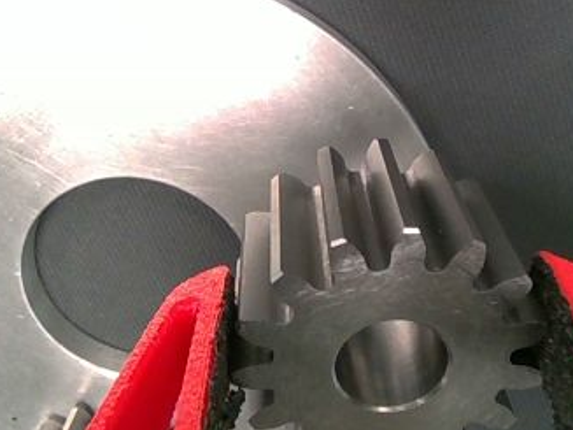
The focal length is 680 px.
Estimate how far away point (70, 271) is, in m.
0.152
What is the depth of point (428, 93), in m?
0.135
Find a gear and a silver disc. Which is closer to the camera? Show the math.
Gear: pixel (407, 293), depth ≈ 8.3 cm
Silver disc: pixel (79, 72), depth ≈ 12.9 cm
Depths: 8.3 < 12.9
Closer to the camera: gear
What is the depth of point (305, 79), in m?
0.129
